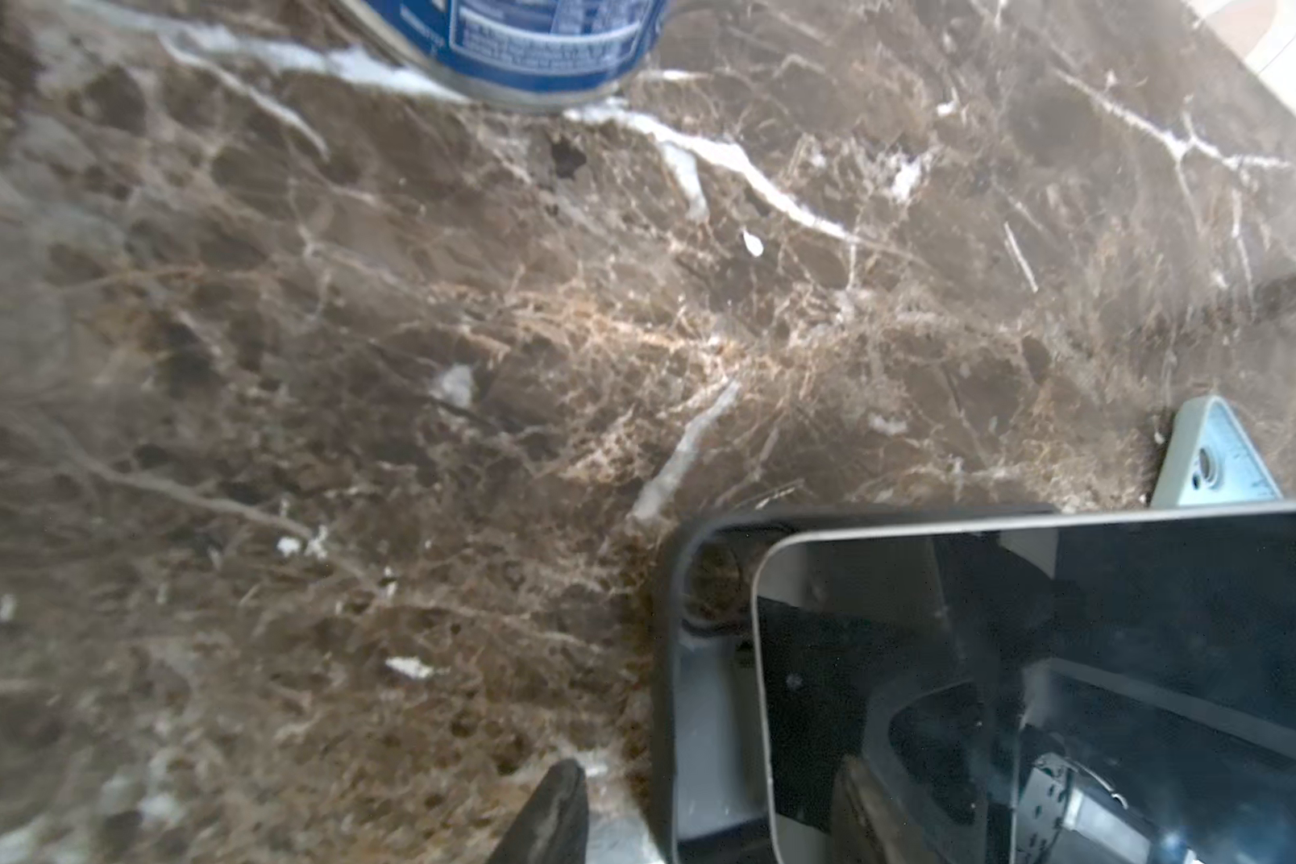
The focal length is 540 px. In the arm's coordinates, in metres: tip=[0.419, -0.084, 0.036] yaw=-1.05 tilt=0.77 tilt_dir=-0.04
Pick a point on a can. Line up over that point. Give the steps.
Can: at (530, 55)
Where the gripper would land: (660, 763)
Offset right in the picture ≈ -0.034 m
Offset up in the picture ≈ 0.126 m
Picture right, in the arm's axes = (cos(yaw), sin(yaw)) = (cos(-1.05), sin(-1.05)) = (0.498, -0.867)
Picture up, in the arm's axes = (-sin(yaw), cos(yaw)) = (0.867, 0.498)
Move = offset right × picture right + offset up × picture up = -0.034 × (0.498, -0.867) + 0.126 × (0.867, 0.498) = (0.092, 0.092) m
Goal = tip + move = (0.419, -0.084) + (0.092, 0.092) = (0.511, 0.008) m
Length of the move = √(0.092² + 0.092²) = 0.130 m
Lined up already (within 0.02 m)? 0.130 ≥ 0.02, so no
